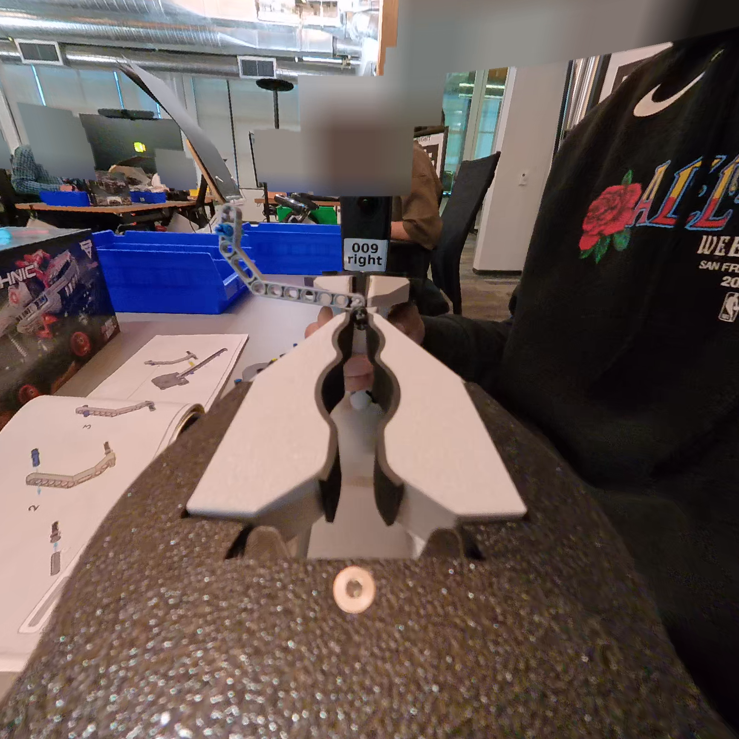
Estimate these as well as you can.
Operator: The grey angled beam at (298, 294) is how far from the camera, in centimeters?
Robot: It's 16.2 centimeters away.
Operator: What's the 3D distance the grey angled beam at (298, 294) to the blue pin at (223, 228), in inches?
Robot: Just about 1.7 inches.
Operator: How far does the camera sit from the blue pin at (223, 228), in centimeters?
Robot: Its depth is about 15.0 centimeters.
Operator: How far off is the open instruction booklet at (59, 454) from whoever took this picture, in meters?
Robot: 0.242 meters, roughly.
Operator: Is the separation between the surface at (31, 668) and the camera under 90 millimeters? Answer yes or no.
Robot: yes
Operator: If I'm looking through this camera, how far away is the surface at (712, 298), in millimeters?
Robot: It's roughly 195 millimeters from the lens.
